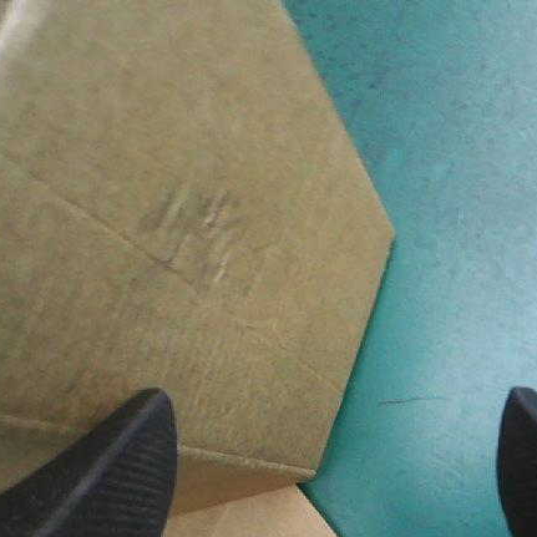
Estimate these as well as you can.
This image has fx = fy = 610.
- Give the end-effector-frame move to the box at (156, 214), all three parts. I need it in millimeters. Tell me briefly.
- About 33 millimeters left, 42 millimeters up and 9 millimeters forward.
